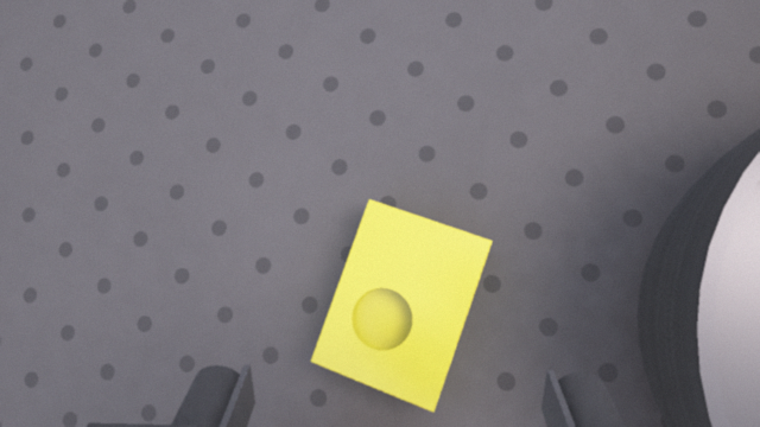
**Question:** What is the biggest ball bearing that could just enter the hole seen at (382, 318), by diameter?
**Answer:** about 1.0 in

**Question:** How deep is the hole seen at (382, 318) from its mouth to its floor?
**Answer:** about 0.4 in

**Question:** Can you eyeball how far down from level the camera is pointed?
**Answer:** about 78°

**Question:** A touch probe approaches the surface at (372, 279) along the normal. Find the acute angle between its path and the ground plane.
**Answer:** about 90°

